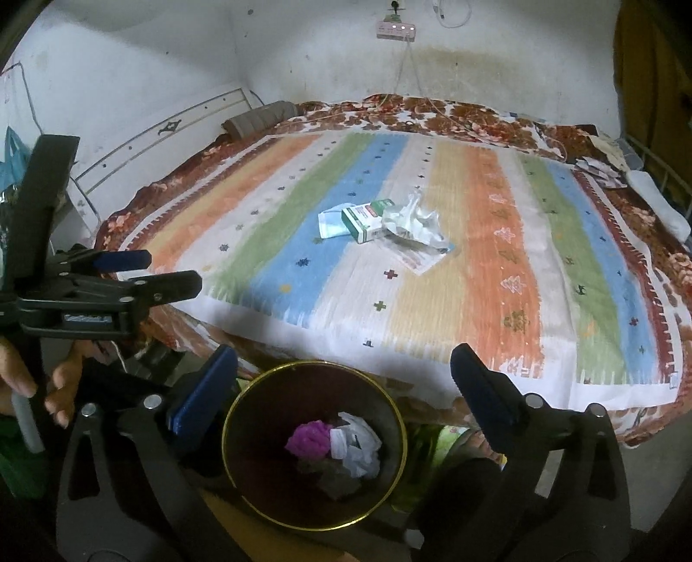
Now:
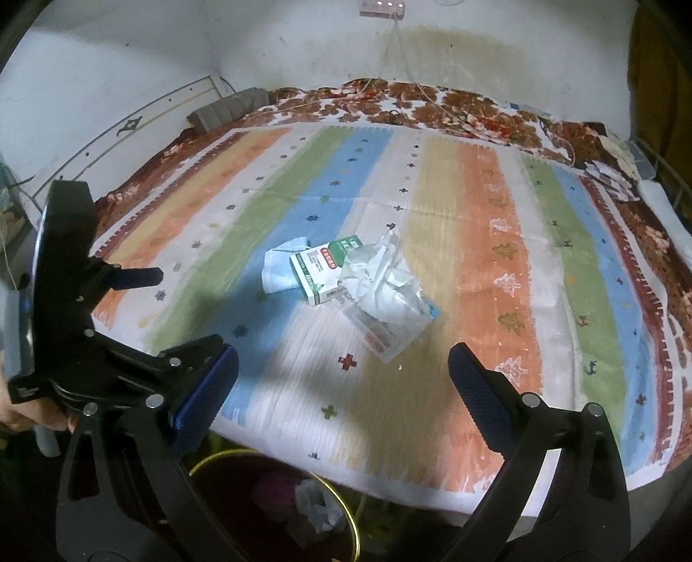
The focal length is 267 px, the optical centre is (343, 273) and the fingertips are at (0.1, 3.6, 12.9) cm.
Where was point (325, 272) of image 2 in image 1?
[370, 219]
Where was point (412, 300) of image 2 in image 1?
[435, 231]
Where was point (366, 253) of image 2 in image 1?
[398, 208]
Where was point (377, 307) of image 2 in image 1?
[410, 234]
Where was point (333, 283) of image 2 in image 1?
[377, 225]
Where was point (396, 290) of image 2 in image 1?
[423, 224]
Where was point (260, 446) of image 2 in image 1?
[319, 345]
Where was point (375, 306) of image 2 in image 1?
[409, 233]
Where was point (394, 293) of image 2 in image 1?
[422, 226]
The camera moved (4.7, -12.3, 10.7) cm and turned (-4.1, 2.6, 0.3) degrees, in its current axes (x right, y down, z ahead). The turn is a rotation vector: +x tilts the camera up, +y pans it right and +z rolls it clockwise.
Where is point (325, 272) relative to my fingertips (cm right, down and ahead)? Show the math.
Match in image 1: (370, 219)
Lens distortion: small
With the camera's turn undone = (370, 219) rotated by (4.1, -2.6, -0.3) degrees = (358, 199)
Parallax in y = 199 − 272 = -73 px
Pixels from centre = 199 − 273 = -74 px
Depth = (focal length × move down − pixels from centre × move ahead) ÷ parallax = (267 × (-12.3) − (-74) × 10.7) ÷ (-73) = (-3284.1 − (-791.8)) ÷ (-73) = -2492.3 ÷ (-73) = 34.1 cm
Right of the camera = (x − centre x) × depth ÷ focal length = (325 − 343) × 34.1 ÷ 267 = -2.3 cm
Down from the camera = (y − centre y) × depth ÷ focal length = (272 − 273) × 34.1 ÷ 267 = -0.1 cm
From the fingertips = (right, down, depth) − fingertips = (-2.3, -0.1, 34.1) − (0.1, 3.6, 12.9) = (-2.4, -3.7, 21.2) cm
Between the fingers? no
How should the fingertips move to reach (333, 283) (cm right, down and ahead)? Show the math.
Match in image 1: (377, 225)
Lens distortion: small
With the camera's turn undone = (377, 225) rotated by (4.1, -2.6, -0.3) degrees = (365, 205)
Parallax in y = 205 − 283 = -78 px
Pixels from centre = 205 − 273 = -68 px
Depth = (focal length × move down − pixels from centre × move ahead) ÷ parallax = (267 × (-12.3) − (-68) × 10.7) ÷ (-78) = (-3284.1 − (-727.6)) ÷ (-78) = -2556.5 ÷ (-78) = 32.8 cm
Right of the camera = (x − centre x) × depth ÷ focal length = (333 − 343) × 32.8 ÷ 267 = -1.2 cm
Down from the camera = (y − centre y) × depth ÷ focal length = (283 − 273) × 32.8 ÷ 267 = 1.2 cm
From the fingertips = (right, down, depth) − fingertips = (-1.2, 1.2, 32.8) − (0.1, 3.6, 12.9) = (-1.3, -2.4, 19.9) cm
Between the fingers? no
